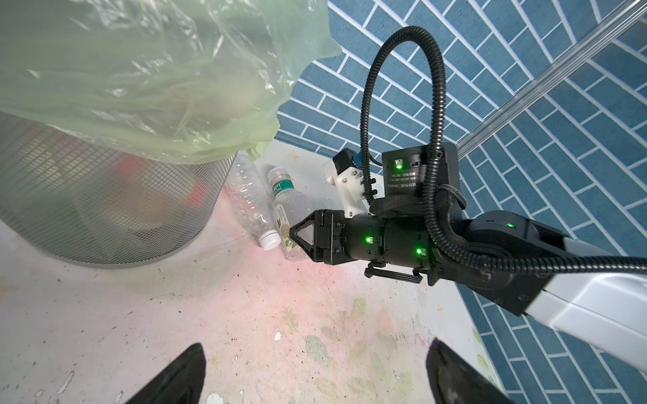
Which way is the ribbed hose at column 549, row 265 from the fingertips, left or right, and how far? Answer: 16.7 centimeters right
What's the approach-axis offset to the white bottle at column 250, row 198 from the fingertips? Answer: about 33.0 centimeters
In the direction the gripper is pointing, how far off is the ribbed hose at column 549, row 265? Answer: about 6.6 centimeters
